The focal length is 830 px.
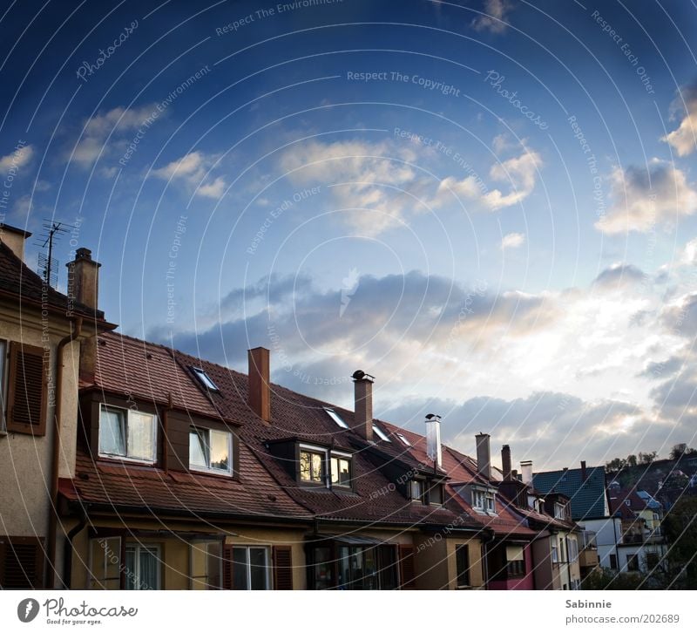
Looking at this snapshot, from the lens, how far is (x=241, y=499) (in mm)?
13812

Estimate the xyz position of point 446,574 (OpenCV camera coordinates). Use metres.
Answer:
(2.23, 5.86, 18.88)

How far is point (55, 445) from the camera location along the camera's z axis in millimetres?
10344

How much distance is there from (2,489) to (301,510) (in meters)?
6.50

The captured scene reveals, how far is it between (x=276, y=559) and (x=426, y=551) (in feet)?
19.3

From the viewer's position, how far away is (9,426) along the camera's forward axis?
971 cm

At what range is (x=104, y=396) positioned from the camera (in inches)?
465

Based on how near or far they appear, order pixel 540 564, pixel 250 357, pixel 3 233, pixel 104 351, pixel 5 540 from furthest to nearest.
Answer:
pixel 540 564 > pixel 250 357 > pixel 104 351 > pixel 3 233 > pixel 5 540

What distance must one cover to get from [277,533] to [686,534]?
17.1 meters

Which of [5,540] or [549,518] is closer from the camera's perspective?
[5,540]

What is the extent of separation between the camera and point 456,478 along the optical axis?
1021 inches

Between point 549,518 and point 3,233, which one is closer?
point 3,233

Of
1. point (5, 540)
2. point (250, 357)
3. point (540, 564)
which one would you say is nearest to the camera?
point (5, 540)

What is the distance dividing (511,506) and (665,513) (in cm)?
515

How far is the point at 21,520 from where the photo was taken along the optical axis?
9633 mm

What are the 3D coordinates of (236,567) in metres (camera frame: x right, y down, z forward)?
(-1.77, 3.96, 13.12)

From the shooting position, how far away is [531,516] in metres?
28.6

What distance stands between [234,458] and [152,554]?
340 centimetres

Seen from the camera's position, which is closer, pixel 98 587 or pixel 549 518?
pixel 98 587

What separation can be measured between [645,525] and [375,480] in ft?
81.2

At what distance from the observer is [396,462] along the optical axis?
21.1 metres

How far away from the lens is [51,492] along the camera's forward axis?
33.2ft

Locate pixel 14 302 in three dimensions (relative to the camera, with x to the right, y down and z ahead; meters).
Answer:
(-4.03, -0.17, 10.00)
